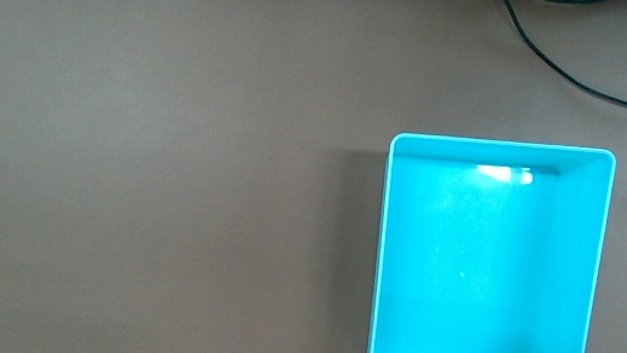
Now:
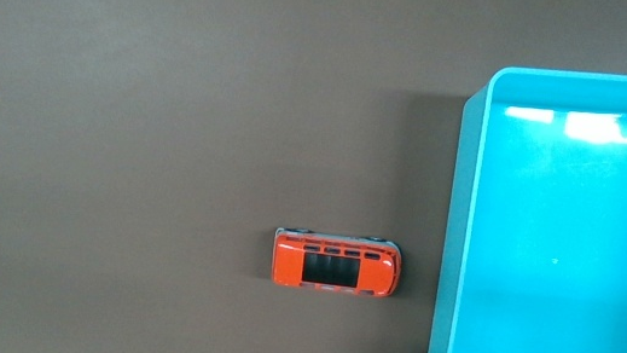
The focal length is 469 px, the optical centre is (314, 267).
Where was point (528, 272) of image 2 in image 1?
[441, 284]
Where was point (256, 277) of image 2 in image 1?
[232, 290]
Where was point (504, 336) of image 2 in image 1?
[426, 335]
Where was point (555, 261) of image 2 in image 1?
[461, 275]
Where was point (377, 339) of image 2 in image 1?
[328, 338]
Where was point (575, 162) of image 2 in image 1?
[470, 200]
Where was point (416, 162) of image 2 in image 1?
[352, 201]
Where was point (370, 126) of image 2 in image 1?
[318, 174]
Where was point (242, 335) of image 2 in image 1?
[221, 337]
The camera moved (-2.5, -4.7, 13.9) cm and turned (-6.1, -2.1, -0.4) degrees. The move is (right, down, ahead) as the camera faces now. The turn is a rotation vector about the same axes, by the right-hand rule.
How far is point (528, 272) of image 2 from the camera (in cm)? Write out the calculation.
Same point in image 1: (441, 284)
Lens distortion: small
With the camera's turn undone = (441, 284) rotated by (6.1, 2.1, 0.4) degrees = (460, 235)
Shift in x = 460 - 528 = -68 px
Pixels from centre = 460 - 314 = 146 px
Depth = (focal length * move right - pixels from centre * move ahead) / shift = (469 * (-2.5) - 146 * 13.9) / (-68) = (-1172.5 - 2029.4) / (-68) = -3201.9 / (-68) = 47.1 cm
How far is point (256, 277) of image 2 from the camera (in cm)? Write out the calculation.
Same point in image 1: (232, 290)
Lens distortion: small
With the camera's turn undone = (232, 290) rotated by (6.1, 2.1, 0.4) degrees = (250, 240)
Shift in y = 240 - 277 = -37 px
Pixels from centre = 240 - 267 = -27 px
Depth = (focal length * move down - pixels from centre * move ahead) / shift = (469 * (-4.7) - (-27) * 13.9) / (-37) = (-2204.3 - (-375.3)) / (-37) = -1829 / (-37) = 49.4 cm
